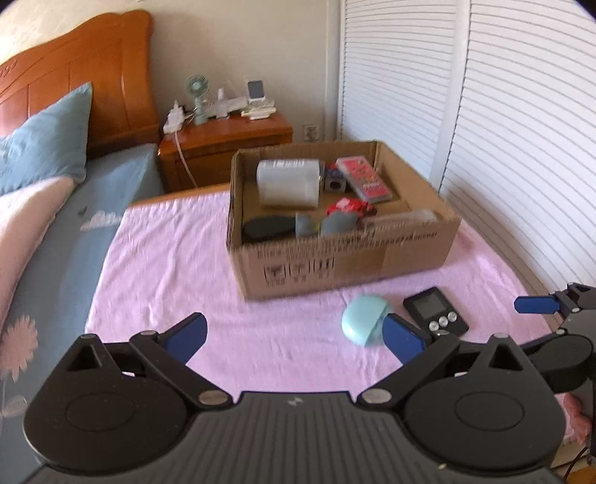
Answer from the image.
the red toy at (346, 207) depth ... 33.4 centimetres
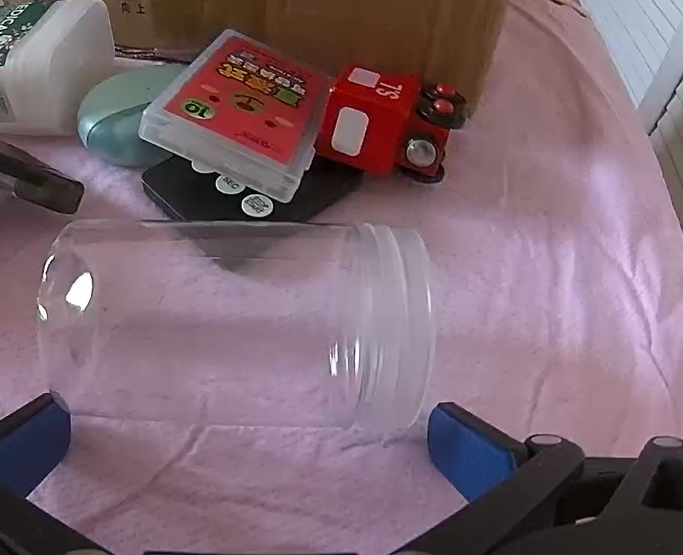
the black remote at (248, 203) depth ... 18.3 centimetres
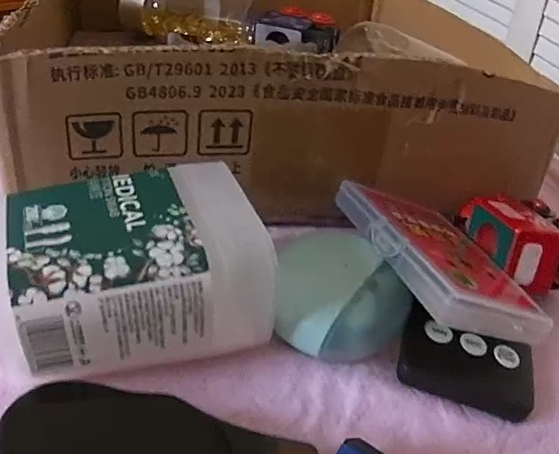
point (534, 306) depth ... 18.2 centimetres
